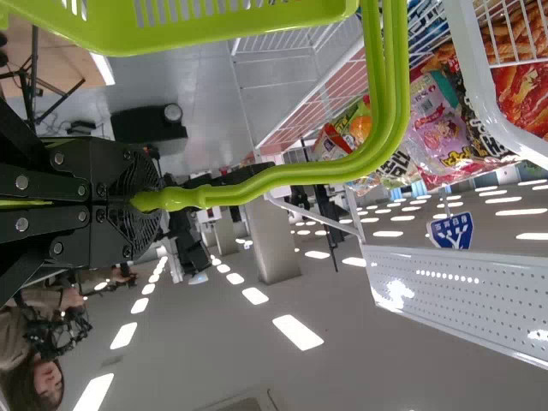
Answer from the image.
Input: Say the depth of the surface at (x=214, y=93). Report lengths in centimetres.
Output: around 294.9 centimetres
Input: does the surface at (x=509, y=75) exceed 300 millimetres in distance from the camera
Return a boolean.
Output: true
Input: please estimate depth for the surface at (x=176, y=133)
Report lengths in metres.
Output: around 2.881 metres
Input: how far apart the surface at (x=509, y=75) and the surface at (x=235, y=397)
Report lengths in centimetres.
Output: around 335.2 centimetres
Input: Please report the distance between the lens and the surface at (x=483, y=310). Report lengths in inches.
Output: around 25.1 inches
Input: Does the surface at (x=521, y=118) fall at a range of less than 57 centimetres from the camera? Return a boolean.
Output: true
